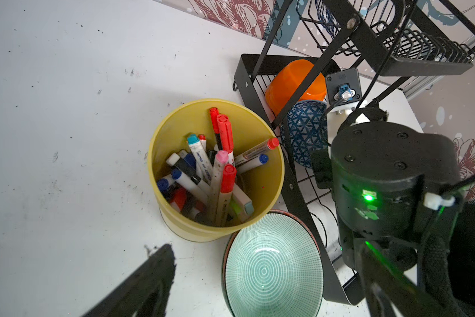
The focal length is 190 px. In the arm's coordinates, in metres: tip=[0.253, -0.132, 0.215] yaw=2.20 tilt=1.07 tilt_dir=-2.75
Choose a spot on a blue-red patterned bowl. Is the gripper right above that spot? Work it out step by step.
Blue-red patterned bowl: at (304, 132)
Where the gripper would land: (202, 264)
Gap right in the image: about 0.130 m
Gap up in the image: about 0.180 m
Image right, in the arm's axes = (cos(yaw), sin(yaw)) = (cos(2.20), sin(2.20)) = (-0.589, 0.808)
Image up, in the arm's axes = (-sin(yaw), cos(yaw)) = (-0.808, -0.589)
Move = gap right * image right + gap up * image up = 0.130 * (-0.589, 0.808) + 0.180 * (-0.808, -0.589) = (-0.222, -0.001) m
New position = tip + move = (0.253, -0.132) + (-0.222, -0.001) = (0.031, -0.133) m
Distance to move = sqrt((-0.222)^2 + (-0.001)^2) = 0.222 m
Lined up (within 0.02 m)? 0.222 >= 0.02, so no
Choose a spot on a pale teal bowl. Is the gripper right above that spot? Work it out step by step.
Pale teal bowl: at (274, 270)
Where the gripper would land: (202, 264)
Gap right in the image: about 0.085 m
Gap up in the image: about -0.007 m
Image right, in the arm's axes = (cos(yaw), sin(yaw)) = (cos(2.20), sin(2.20)) = (-0.589, 0.808)
Image up, in the arm's axes = (-sin(yaw), cos(yaw)) = (-0.808, -0.589)
Move = gap right * image right + gap up * image up = 0.085 * (-0.589, 0.808) + (-0.007) * (-0.808, -0.589) = (-0.044, 0.073) m
New position = tip + move = (0.253, -0.132) + (-0.044, 0.073) = (0.209, -0.059) m
Distance to move = sqrt((-0.044)^2 + 0.073^2) = 0.085 m
Lined up (within 0.02 m)? 0.085 >= 0.02, so no
